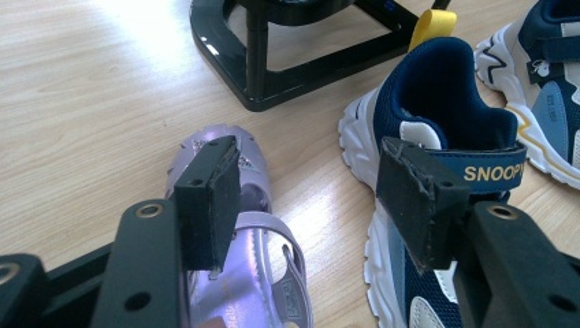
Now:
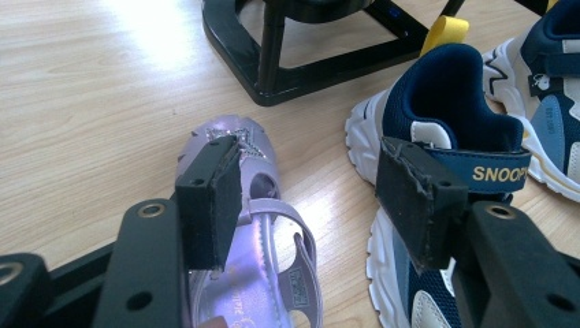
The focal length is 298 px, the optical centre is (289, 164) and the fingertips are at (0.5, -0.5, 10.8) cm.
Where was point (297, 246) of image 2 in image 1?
[286, 259]
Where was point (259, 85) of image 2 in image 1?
[248, 90]
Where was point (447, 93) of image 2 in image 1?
[439, 89]
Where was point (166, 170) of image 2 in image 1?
[157, 183]
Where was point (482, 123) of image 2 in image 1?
[473, 120]
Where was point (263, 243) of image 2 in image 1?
[256, 254]
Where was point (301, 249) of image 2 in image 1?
[289, 262]
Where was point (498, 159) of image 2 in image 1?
[490, 157]
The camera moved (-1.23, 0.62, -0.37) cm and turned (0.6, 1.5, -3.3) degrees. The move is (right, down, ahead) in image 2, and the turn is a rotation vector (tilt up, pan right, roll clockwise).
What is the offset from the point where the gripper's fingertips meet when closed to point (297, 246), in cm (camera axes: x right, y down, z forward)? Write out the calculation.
Same point in image 1: (286, 259)
Lens distortion: small
With the camera's turn undone = (286, 259) rotated by (-0.6, -1.5, 3.3) degrees = (273, 262)
Parallax in x = 273 - 297 = -24 px
Pixels from centre = 273 - 289 = -16 px
Depth = (focal length * move right - pixels from centre * move ahead) / parallax = (298 * (-1.23) - (-16) * (-0.37)) / (-24) = (-366.54 - 5.92) / (-24) = -372.46 / (-24) = 15.5 cm
Right of the camera = (x - centre x) * depth / focal length = (297 - 289) * 15.5 / 298 = 0.4 cm
Down from the camera = (y - centre y) * depth / focal length = (246 - 164) * 15.5 / 298 = 4.3 cm
From the fingertips = (right, down, depth) - fingertips = (0.4, 4.3, 15.5) - (0.5, -0.5, 10.8) = (-0.1, 4.8, 4.7) cm
Between the fingers? no
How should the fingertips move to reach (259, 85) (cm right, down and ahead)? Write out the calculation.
Same point in image 1: (248, 90)
Lens distortion: small
With the camera's turn undone = (248, 90) rotated by (-0.6, -1.5, 3.3) degrees = (244, 91)
Parallax in x = 244 - 259 = -15 px
Pixels from centre = 244 - 289 = -45 px
Depth = (focal length * move right - pixels from centre * move ahead) / parallax = (298 * (-1.23) - (-45) * (-0.37)) / (-15) = (-366.54 - 16.65) / (-15) = -383.19 / (-15) = 25.5 cm
Right of the camera = (x - centre x) * depth / focal length = (259 - 289) * 25.5 / 298 = -2.6 cm
Down from the camera = (y - centre y) * depth / focal length = (85 - 164) * 25.5 / 298 = -6.8 cm
From the fingertips = (right, down, depth) - fingertips = (-2.6, -6.8, 25.5) - (0.5, -0.5, 10.8) = (-3.1, -6.3, 14.7) cm
Between the fingers? no
